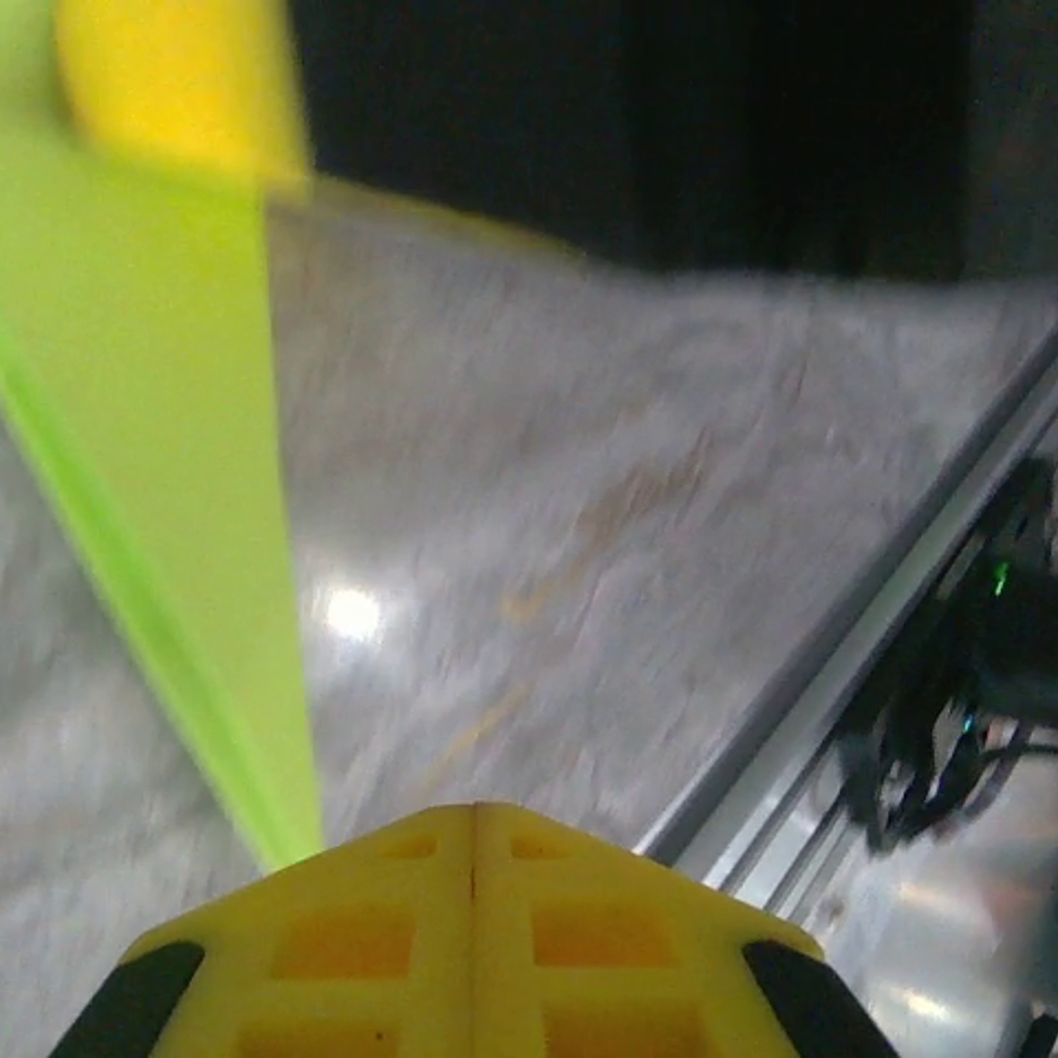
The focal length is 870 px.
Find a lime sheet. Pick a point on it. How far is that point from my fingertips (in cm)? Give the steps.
Where the fingertips would meet: pixel (468, 855), depth ≈ 9.3 cm
Lime sheet: pixel (100, 285), depth ≈ 11.1 cm
Ahead = object depth − fingertip depth = 11.1 − 9.3 = 1.8 cm
Right of the fingertips ≈ -4.7 cm
Down from the fingertips ≈ -6.6 cm
Straight-line distance = √(ahead² + right² + down²) = √(1.8² + (-4.7)² + (-6.6)²) = 8.3 cm
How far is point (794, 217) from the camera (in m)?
0.087
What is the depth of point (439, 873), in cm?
7.4
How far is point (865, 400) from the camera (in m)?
0.271
